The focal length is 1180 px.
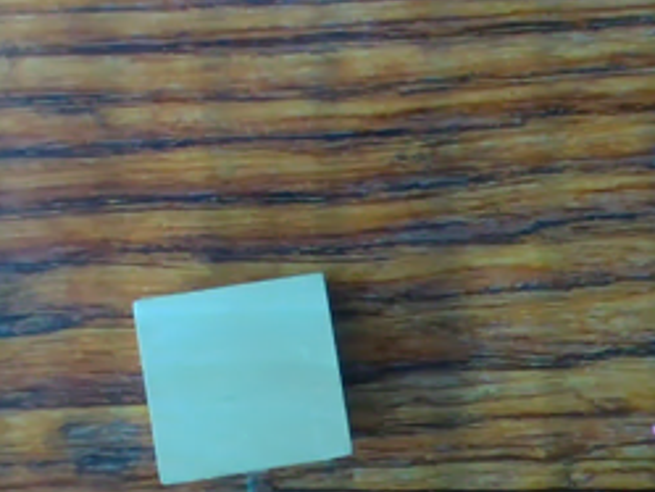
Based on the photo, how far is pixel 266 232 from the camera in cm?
42.3

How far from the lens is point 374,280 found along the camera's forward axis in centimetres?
42.2

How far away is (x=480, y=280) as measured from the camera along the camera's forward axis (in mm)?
422

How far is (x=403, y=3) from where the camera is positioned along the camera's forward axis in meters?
0.425

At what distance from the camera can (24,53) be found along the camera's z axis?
0.425 meters

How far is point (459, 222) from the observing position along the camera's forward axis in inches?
16.64

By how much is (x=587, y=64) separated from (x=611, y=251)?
0.067 metres

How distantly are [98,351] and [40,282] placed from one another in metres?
0.032

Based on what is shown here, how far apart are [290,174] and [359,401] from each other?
0.084 meters

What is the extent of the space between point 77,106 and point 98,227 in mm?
44

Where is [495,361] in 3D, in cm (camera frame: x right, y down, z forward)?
(6.0, 4.1, 42.1)

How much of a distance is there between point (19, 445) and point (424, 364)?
14.6cm

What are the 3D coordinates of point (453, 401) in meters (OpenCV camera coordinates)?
(0.045, 0.055, 0.421)

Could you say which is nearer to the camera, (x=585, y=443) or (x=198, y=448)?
(x=198, y=448)

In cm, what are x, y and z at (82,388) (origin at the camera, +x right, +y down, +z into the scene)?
(-8.7, 5.0, 42.2)

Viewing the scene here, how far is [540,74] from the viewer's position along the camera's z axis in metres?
0.424

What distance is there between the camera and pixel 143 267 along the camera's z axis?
0.423m

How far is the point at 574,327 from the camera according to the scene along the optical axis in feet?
1.383

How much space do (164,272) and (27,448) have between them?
7.9 cm

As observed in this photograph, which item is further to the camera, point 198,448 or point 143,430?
point 143,430
